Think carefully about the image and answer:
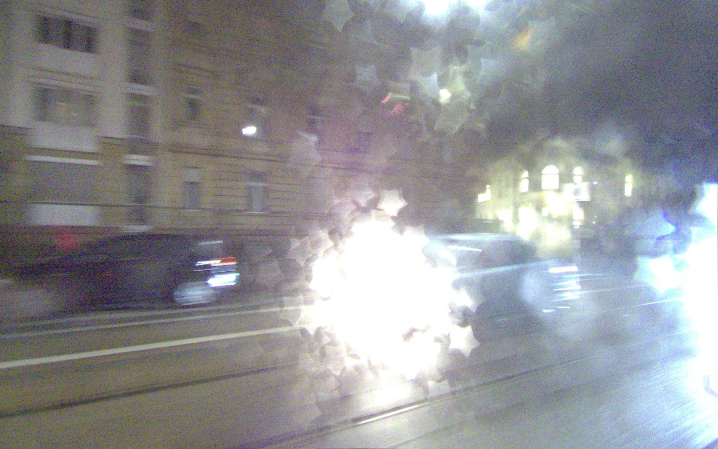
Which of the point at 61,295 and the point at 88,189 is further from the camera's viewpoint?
the point at 88,189

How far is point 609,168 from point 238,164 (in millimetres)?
34938

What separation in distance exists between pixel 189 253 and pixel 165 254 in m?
0.43

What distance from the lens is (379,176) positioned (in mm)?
22229

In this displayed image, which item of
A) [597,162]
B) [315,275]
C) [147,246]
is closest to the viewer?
[147,246]

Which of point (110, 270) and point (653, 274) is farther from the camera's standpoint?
point (653, 274)

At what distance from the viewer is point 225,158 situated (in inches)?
696

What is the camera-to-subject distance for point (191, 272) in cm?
744

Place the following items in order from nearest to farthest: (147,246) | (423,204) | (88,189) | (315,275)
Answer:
(147,246) → (315,275) → (88,189) → (423,204)

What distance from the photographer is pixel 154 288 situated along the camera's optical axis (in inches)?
276

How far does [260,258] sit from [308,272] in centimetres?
366

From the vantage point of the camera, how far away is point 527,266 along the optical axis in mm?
5876

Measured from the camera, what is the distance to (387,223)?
22.6m

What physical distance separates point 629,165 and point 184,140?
40.5 metres

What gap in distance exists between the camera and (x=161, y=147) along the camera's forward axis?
16.5 metres

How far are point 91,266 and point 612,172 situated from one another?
41.7 meters

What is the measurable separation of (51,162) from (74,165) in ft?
2.37

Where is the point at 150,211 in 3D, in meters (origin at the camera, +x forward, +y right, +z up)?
(16.30, -9.34, 0.65)

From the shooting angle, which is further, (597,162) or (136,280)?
(597,162)

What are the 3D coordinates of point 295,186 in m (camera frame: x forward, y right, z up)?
(19.62, -3.55, 2.07)

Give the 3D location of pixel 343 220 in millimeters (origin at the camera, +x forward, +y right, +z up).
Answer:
(21071, -1017, 383)

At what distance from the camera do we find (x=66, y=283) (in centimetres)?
633

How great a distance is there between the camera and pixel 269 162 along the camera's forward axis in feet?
61.4
